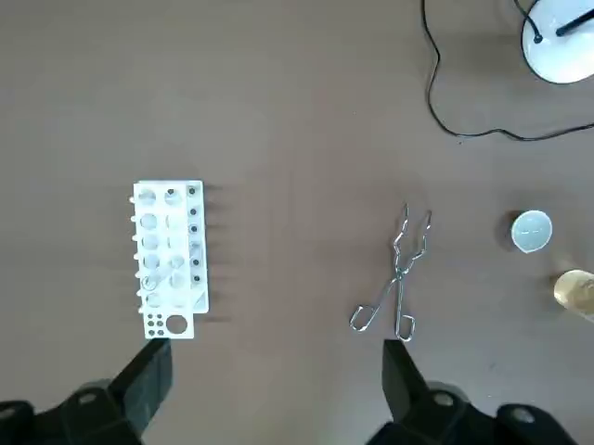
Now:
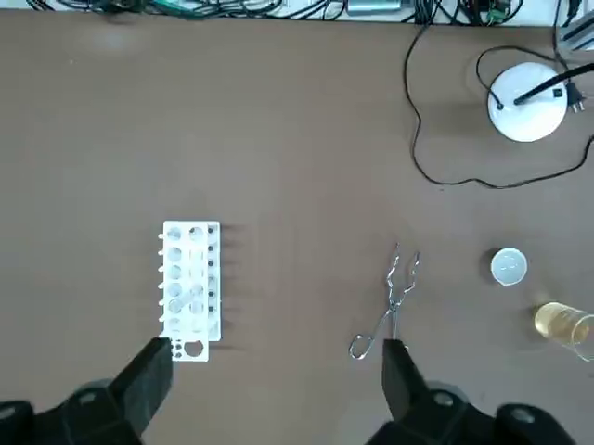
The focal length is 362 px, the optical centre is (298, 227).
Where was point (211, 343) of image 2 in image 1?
[196, 317]
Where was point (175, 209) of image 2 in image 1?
[150, 166]
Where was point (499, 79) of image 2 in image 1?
[541, 2]
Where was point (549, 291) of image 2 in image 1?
[573, 257]
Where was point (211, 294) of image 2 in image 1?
[196, 262]
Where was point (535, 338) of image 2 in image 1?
[553, 308]
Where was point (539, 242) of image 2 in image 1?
[568, 203]
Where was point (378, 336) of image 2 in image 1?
[381, 307]
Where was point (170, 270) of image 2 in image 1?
[144, 239]
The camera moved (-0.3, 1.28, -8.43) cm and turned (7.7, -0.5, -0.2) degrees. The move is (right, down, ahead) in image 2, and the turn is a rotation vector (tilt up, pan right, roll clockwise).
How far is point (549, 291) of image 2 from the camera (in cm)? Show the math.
Match in image 1: (573, 257)
Lens distortion: small
Without the rotation = (573, 257) rotated by (-7.7, 0.5, 0.2) degrees = (584, 308)
Disparity in x = 584 - 549 = 35 px
Pixels from centre = 584 - 298 = 286 px
Depth = (focal length * move right - pixels from centre * move ahead) / disparity = (362 * (-0.3) - 286 * (-8.43)) / 35 = (-108.6 - (-2410.98)) / 35 = 2302.38 / 35 = 65.8 cm
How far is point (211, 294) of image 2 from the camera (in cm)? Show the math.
Match in image 1: (196, 262)
Lens distortion: small
Without the rotation = (196, 262) rotated by (-7.7, 0.5, 0.2) degrees = (197, 312)
Disparity in y = 312 - 294 = 18 px
Pixels from centre = 312 - 227 = 85 px
Depth = (focal length * move down - pixels from centre * move ahead) / disparity = (362 * 1.28 - 85 * (-8.43)) / 18 = (463.36 - (-716.55)) / 18 = 1179.91 / 18 = 65.6 cm
